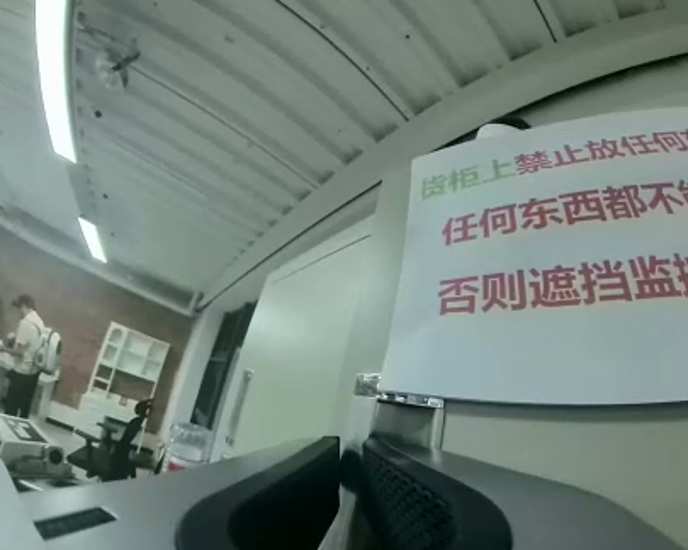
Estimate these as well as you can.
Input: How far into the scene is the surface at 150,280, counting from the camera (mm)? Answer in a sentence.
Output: The surface at 150,280 has a depth from the camera of 3849 mm.
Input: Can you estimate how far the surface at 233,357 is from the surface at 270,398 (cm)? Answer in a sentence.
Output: The surface at 270,398 and the surface at 233,357 are 287.8 cm apart.
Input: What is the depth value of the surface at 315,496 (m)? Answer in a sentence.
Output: In this image, the depth of the surface at 315,496 is roughly 0.071 m.
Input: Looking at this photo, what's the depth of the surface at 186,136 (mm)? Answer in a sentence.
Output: The surface at 186,136 is at a depth of 1469 mm.
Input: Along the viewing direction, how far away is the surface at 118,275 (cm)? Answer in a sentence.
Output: The surface at 118,275 is at a depth of 352.2 cm.
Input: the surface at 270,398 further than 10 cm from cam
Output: yes
